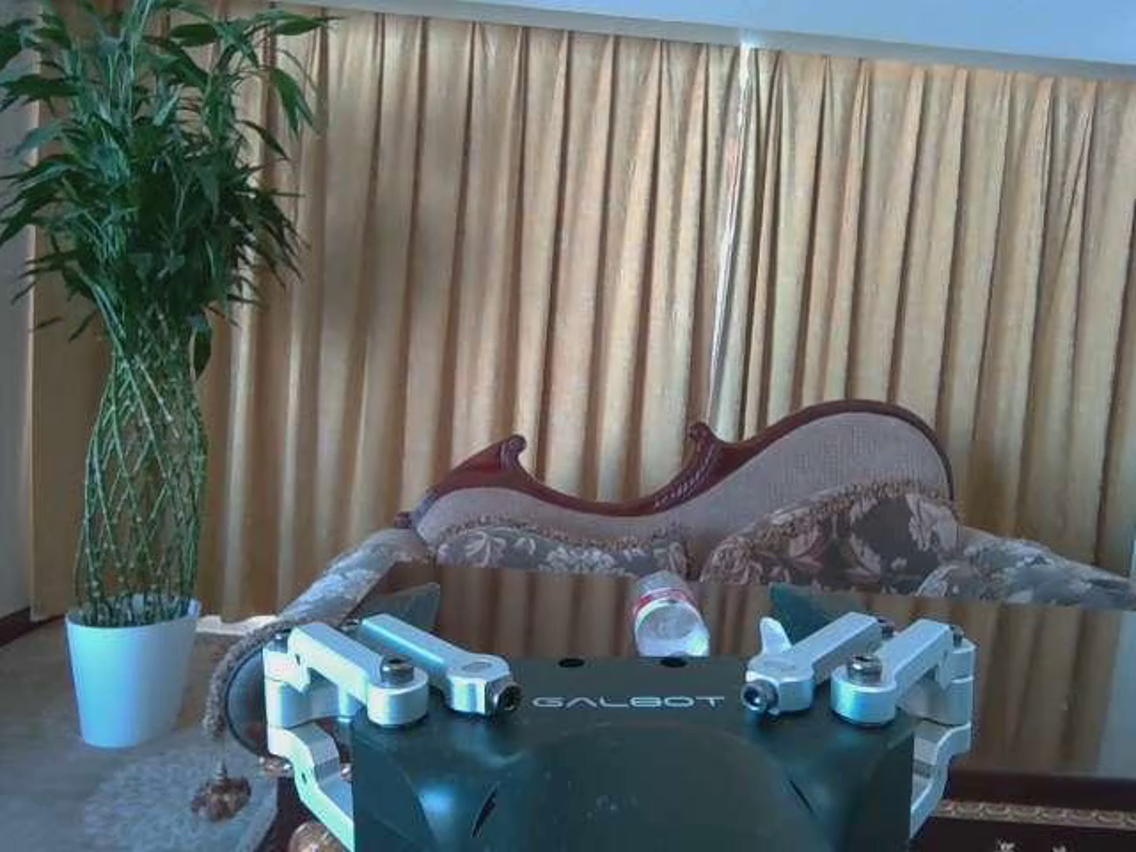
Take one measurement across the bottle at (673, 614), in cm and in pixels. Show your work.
Real span ~ 6.2 cm
Edges: (634, 614), (700, 614)
Span in pixels = 700 - 634 = 66 px
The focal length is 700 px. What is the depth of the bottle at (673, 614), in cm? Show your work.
Distance = focal length * real span / span in pixels = 700 * 6.2 / 66 = 65.8 cm
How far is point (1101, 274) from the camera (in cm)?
269.1
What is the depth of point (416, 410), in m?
2.638
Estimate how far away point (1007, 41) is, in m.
2.276
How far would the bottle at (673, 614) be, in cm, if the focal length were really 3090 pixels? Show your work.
Distance = focal length * real span / span in pixels = 3090 * 6.2 / 66 = 290.3 cm
